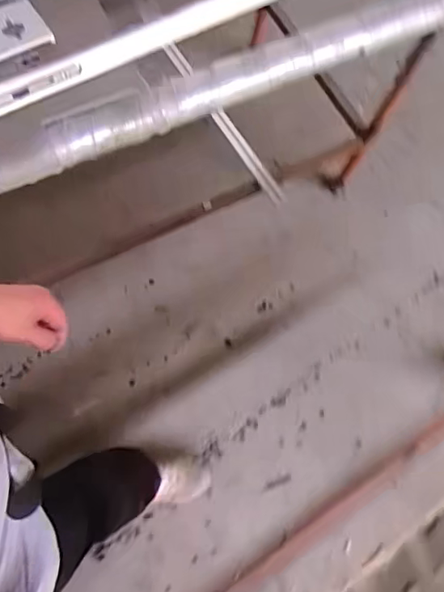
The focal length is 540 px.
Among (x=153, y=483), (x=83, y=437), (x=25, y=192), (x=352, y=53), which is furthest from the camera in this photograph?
(x=25, y=192)

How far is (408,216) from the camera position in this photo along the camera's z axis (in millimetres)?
1812

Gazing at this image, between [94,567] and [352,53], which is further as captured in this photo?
[94,567]

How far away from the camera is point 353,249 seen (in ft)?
5.74

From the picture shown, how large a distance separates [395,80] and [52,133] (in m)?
0.88

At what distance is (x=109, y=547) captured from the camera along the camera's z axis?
4.607ft

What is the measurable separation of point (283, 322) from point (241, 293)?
6.04 inches

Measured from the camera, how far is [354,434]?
5.137 feet

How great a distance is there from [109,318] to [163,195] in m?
0.41

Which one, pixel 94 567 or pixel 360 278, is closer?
pixel 94 567

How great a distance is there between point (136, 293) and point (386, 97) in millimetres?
890

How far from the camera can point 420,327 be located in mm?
1710

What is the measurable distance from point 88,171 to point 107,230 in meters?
0.19

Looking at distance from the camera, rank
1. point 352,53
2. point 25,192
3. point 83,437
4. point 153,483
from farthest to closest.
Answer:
point 25,192, point 83,437, point 153,483, point 352,53

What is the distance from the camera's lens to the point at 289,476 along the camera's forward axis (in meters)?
1.52

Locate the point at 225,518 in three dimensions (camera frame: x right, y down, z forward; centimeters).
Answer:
(0.7, 58.1, 145.2)

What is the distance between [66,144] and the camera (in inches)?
32.30

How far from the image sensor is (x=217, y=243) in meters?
1.67

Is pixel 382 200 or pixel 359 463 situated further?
pixel 382 200

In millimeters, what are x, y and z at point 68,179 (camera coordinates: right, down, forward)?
(-485, -367, 1659)

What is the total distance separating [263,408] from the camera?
1.58 m

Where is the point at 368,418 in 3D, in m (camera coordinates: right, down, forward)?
(0.418, 0.348, 1.577)

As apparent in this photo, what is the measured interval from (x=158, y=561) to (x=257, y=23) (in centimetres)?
159.7
